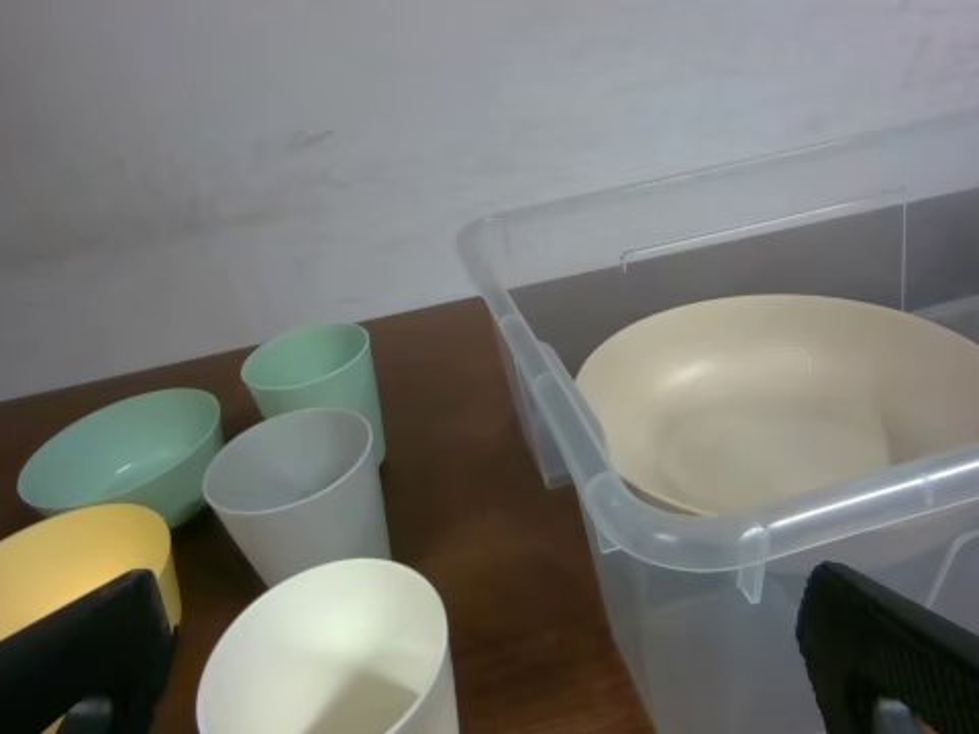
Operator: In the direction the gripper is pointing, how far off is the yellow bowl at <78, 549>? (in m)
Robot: 0.192m
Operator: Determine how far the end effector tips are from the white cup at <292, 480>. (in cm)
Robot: 25.8cm
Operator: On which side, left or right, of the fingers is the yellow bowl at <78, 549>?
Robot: left
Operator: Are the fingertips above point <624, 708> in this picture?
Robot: yes
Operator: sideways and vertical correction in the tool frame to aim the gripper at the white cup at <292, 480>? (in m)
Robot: 0.100m left, 0.124m down
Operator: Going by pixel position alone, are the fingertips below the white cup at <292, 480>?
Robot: yes
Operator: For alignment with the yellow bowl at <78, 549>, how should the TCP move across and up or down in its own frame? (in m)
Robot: 0.214m left, 0.161m down
